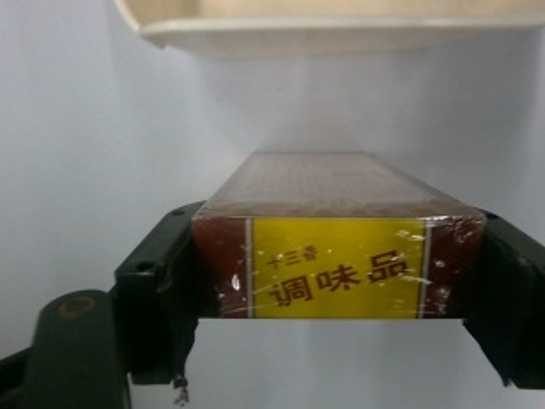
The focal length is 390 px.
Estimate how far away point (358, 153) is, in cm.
19.5
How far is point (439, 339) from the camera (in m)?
0.220
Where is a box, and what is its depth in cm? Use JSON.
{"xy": [333, 241], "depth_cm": 7.6}
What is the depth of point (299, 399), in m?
0.230
